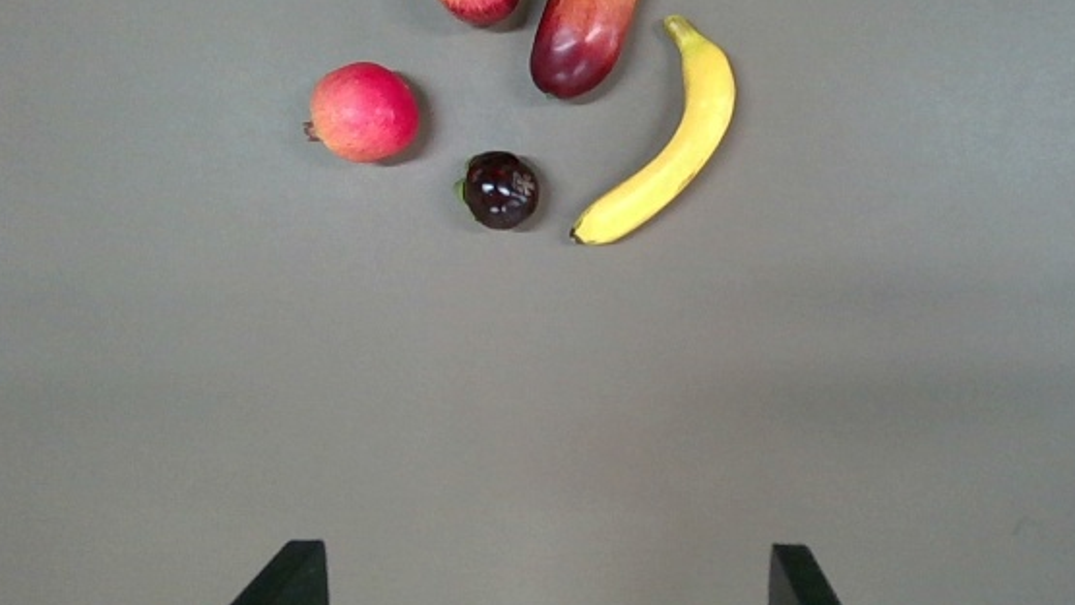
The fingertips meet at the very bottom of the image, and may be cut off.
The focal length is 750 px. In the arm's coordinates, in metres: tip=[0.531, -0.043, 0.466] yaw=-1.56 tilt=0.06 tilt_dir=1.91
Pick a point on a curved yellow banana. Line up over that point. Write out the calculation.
Curved yellow banana: at (630, 204)
Spot straight below the gripper: (616, 312)
Gap right in the image ≈ 0.013 m
Gap up in the image ≈ 0.089 m
Image right, in the arm's axes = (cos(yaw), sin(yaw)) = (cos(-1.56), sin(-1.56)) = (0.011, -1.000)
Image up, in the arm's axes = (-sin(yaw), cos(yaw)) = (1.000, 0.011)
Move = gap right * image right + gap up * image up = 0.013 * (0.011, -1.000) + 0.089 * (1.000, 0.011) = (0.089, -0.012) m
Goal = tip + move = (0.531, -0.043) + (0.089, -0.012) = (0.620, -0.055) m
Distance to move = sqrt(0.089^2 + (-0.012)^2) = 0.090 m
Lined up already (within 0.02 m)? 0.090 >= 0.02, so no
